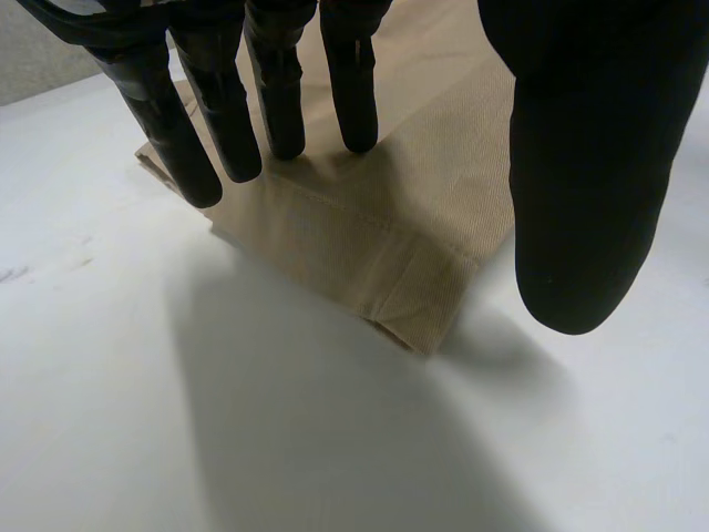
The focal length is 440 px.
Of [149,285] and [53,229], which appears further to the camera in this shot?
[53,229]

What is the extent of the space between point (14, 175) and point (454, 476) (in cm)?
41.4

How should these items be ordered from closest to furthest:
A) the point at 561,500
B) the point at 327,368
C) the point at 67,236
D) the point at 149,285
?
the point at 561,500
the point at 327,368
the point at 149,285
the point at 67,236

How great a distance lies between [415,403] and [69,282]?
17.6 cm

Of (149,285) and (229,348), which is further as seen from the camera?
(149,285)

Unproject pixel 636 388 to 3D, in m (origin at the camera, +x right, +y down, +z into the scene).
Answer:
(0.090, 0.038, 0.138)

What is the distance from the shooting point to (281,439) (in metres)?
0.134

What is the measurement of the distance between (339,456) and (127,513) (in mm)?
63

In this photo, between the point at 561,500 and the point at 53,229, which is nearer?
the point at 561,500

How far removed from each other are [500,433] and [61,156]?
406 millimetres

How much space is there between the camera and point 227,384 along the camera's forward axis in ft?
0.483

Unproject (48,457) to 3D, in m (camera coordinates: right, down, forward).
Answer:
(-0.098, 0.060, 0.138)

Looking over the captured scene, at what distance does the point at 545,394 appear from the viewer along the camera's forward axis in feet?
0.453

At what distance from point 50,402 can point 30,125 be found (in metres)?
0.480

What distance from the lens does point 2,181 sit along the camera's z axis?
353mm

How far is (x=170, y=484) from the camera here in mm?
128

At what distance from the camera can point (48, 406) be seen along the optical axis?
0.151 metres

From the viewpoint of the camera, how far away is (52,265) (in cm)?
22.4

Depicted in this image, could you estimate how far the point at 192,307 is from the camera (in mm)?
174

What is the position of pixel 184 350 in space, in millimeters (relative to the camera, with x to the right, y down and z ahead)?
(-63, 30, 159)

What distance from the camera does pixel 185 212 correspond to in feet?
0.761

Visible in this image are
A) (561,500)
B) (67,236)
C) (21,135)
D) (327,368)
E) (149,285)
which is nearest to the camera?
(561,500)

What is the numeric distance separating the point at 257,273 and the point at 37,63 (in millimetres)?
686
